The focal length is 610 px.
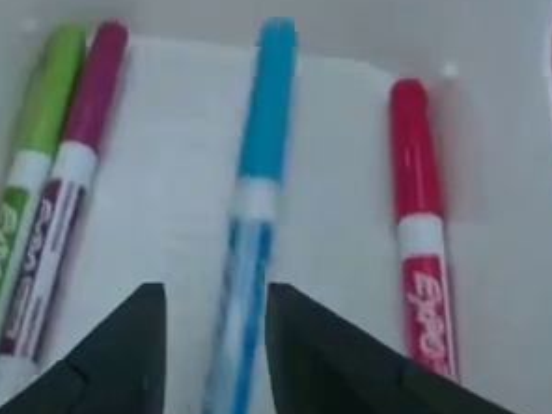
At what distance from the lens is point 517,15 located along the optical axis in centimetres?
15.9

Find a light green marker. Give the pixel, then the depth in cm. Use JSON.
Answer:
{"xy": [12, 230], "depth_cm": 14.9}

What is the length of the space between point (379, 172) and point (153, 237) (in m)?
0.07

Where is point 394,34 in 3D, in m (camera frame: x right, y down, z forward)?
(0.034, -0.052, 0.192)

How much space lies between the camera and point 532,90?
15.0 cm

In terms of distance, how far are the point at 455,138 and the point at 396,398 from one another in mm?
120

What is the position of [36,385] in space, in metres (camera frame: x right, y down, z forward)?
(-0.027, 0.020, 0.064)

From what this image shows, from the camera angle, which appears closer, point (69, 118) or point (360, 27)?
point (69, 118)

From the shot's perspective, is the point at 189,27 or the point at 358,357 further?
the point at 189,27

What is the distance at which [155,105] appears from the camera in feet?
0.60

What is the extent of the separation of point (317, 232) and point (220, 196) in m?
0.03

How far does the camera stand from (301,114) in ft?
0.62

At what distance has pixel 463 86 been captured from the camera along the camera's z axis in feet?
0.58

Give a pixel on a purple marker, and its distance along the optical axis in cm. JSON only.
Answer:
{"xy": [62, 193], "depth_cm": 15.5}

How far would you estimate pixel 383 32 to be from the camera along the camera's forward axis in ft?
0.63

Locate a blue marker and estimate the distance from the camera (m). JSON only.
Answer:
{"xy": [252, 222], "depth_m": 0.163}

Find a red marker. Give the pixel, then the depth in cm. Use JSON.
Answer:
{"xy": [418, 222], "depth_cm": 16.8}

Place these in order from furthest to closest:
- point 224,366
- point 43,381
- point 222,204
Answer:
point 222,204 > point 224,366 > point 43,381

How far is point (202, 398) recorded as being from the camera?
149mm

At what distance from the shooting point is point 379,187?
7.20 inches

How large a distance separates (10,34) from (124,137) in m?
0.04
